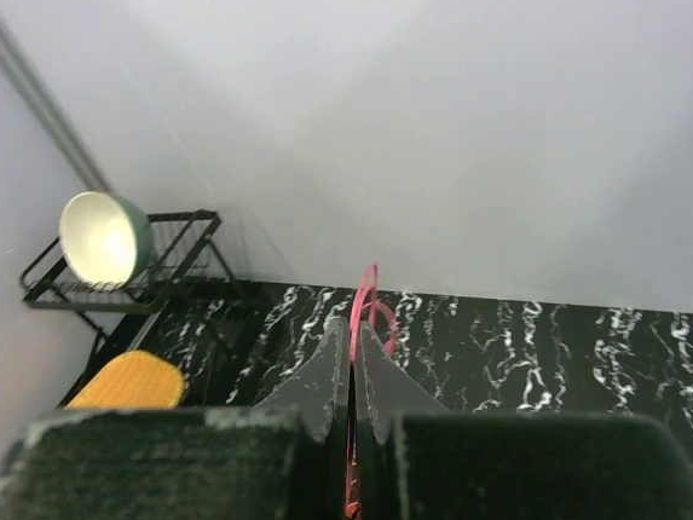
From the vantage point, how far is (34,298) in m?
0.741

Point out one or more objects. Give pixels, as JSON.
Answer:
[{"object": "red cable", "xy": [364, 287]}]

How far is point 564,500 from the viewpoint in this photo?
0.099 feet

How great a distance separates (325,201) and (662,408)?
1.885 feet

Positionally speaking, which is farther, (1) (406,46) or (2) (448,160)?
(2) (448,160)

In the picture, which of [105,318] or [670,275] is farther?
[105,318]

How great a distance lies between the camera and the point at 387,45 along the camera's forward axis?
56.3 cm

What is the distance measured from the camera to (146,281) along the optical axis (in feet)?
2.645

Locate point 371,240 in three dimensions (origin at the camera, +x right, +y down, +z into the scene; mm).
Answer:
(44, -34, 809)

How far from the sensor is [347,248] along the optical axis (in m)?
0.841

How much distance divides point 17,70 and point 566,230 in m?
0.854

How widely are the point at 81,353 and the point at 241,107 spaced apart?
54.2 cm

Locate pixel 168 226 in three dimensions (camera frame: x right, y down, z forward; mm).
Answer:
(-315, -59, 847)

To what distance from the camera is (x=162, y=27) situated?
2.053 feet

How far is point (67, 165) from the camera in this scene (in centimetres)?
82.6

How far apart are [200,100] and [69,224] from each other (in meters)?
0.288

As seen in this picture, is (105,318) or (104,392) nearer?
(104,392)

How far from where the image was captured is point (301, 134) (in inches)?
27.14
